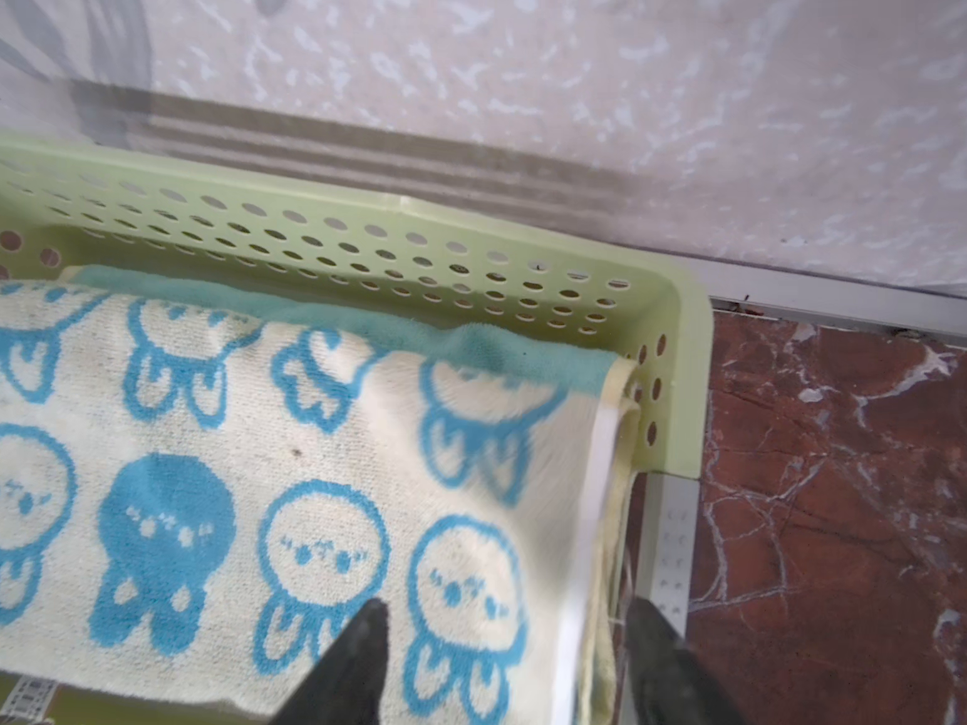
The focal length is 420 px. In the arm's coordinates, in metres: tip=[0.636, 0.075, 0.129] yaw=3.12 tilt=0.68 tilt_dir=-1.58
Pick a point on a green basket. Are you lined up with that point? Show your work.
Green basket: pixel (26, 208)
Going straight down, the gripper lands at: (498, 573)
Offset right in the image: about -0.199 m
Offset up in the image: about 0.135 m
Image right, in the arm's axes = (cos(yaw), sin(yaw)) = (cos(3.12), sin(3.12)) = (-1.000, 0.022)
Image up, in the arm's axes = (-sin(yaw), cos(yaw)) = (-0.022, -1.000)
Move = offset right * image right + offset up * image up = -0.199 * (-1.000, 0.022) + 0.135 * (-0.022, -1.000) = (0.196, -0.139) m
Target = tip + move = (0.636, 0.075) + (0.196, -0.139) = (0.832, -0.064) m
Length of the move = sqrt(0.196^2 + (-0.139)^2) = 0.240 m
Lined up (within 0.02 m)? 0.240 >= 0.02, so no
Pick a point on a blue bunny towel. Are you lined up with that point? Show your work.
Blue bunny towel: pixel (193, 474)
Going straight down, the gripper lands at: (498, 573)
Offset right in the image: about -0.113 m
Offset up in the image: about 0.031 m
Image right, in the arm's axes = (cos(yaw), sin(yaw)) = (cos(3.12), sin(3.12)) = (-1.000, 0.022)
Image up, in the arm's axes = (-sin(yaw), cos(yaw)) = (-0.022, -1.000)
Move = offset right * image right + offset up * image up = -0.113 * (-1.000, 0.022) + 0.031 * (-0.022, -1.000) = (0.112, -0.033) m
Target = tip + move = (0.636, 0.075) + (0.112, -0.033) = (0.748, 0.042) m
Length of the move = sqrt(0.112^2 + (-0.033)^2) = 0.117 m
Lined up (within 0.02 m)? 0.117 >= 0.02, so no
